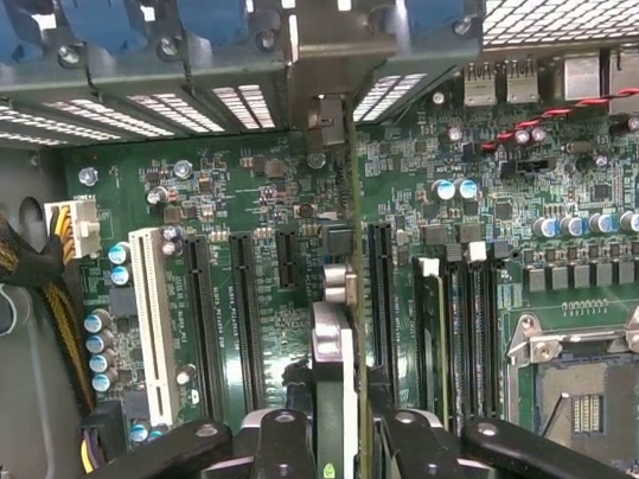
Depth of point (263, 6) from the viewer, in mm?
roughly 94 millimetres
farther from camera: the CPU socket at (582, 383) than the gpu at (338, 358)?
yes
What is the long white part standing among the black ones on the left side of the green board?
It is a white expansion card slot on the motherboard.
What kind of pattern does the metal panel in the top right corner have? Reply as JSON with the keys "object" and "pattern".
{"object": "metal panel", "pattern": "perforated mesh"}
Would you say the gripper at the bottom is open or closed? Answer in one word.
Closed
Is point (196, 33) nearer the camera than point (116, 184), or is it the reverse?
point (196, 33)
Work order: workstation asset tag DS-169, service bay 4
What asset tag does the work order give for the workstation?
The work order gives the workstation's asset tag as DS-169.
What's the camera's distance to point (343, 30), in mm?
roughly 96 millimetres
